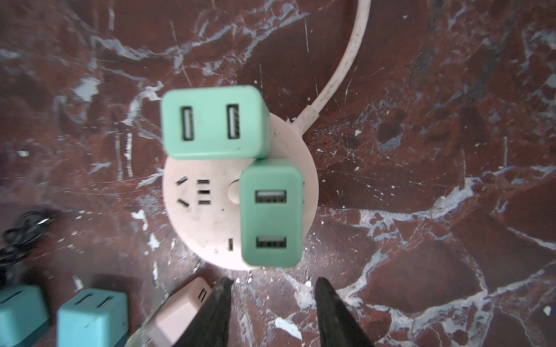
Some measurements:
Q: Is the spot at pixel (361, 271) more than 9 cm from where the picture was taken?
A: Yes
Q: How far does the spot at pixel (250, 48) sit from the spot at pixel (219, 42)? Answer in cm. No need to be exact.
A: About 2 cm apart.
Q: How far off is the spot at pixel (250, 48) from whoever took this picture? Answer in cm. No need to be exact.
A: It's roughly 14 cm from the lens.
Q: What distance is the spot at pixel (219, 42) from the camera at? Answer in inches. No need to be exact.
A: Roughly 6 in.
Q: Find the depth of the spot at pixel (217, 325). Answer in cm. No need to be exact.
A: The depth is 7 cm.
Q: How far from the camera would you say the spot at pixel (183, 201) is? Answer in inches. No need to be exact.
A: It's 5 in away.
